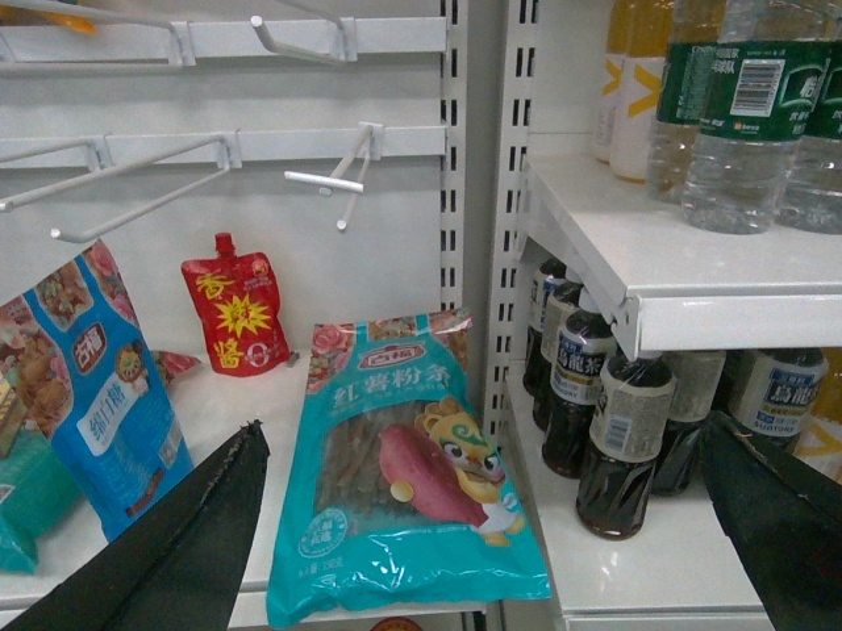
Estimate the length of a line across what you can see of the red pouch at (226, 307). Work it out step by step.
Real span ≈ 9.4 cm
Opposite edges: (198, 316), (277, 291)
Span in the image = √((277 − 198)² + (316 − 291)²) = 83 px
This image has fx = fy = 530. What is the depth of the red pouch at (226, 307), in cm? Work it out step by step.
Depth = focal length × real span ÷ span in the image = 530 × 9.4 ÷ 83 = 60.0 cm
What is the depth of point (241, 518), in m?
0.09
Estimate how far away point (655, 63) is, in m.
0.43
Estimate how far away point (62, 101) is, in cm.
52.7
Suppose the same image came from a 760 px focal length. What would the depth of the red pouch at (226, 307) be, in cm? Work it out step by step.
Depth = focal length × real span ÷ span in the image = 760 × 9.4 ÷ 83 = 86.1 cm
